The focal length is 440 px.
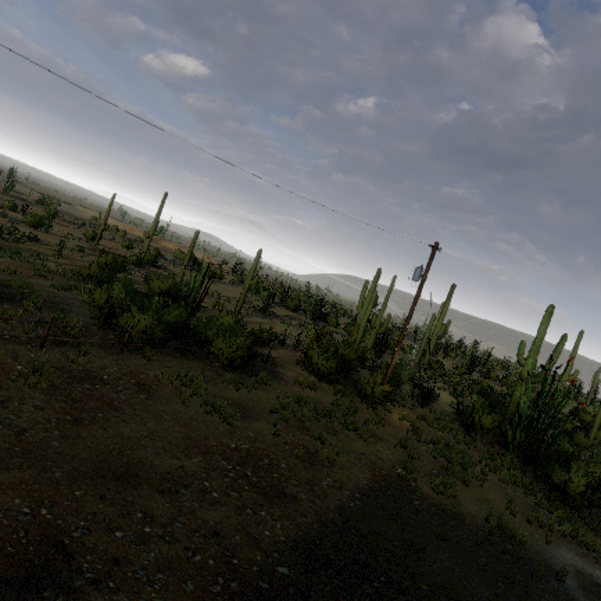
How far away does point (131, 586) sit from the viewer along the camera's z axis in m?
5.74

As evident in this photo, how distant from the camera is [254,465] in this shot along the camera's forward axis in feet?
35.1

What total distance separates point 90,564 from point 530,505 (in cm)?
1486

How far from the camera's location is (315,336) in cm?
3543

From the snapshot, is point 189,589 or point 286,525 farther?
point 286,525

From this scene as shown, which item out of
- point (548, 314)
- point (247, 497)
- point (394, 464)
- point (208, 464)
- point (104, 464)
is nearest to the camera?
point (104, 464)

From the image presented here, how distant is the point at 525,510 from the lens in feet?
49.4

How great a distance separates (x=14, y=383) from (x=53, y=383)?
75 cm

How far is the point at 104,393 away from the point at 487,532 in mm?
10312

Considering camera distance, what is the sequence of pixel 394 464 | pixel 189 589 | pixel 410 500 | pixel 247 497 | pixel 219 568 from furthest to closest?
pixel 394 464, pixel 410 500, pixel 247 497, pixel 219 568, pixel 189 589

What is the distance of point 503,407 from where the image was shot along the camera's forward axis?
28.9 meters

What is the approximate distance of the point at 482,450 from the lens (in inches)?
821

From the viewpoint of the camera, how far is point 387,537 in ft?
31.8

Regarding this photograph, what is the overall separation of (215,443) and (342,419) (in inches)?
281

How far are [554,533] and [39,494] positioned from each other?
42.7 feet

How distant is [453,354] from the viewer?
78.0 m

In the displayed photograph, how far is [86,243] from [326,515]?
2145 inches

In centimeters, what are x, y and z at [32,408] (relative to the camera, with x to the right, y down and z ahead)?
(-536, 215, 912)

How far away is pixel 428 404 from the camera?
2646cm

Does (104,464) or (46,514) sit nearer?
(46,514)

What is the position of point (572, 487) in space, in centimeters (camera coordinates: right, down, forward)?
(979, 668, 1646)

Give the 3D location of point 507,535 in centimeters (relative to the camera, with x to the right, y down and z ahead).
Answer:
(539, 606, 1201)

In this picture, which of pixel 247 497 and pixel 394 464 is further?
pixel 394 464
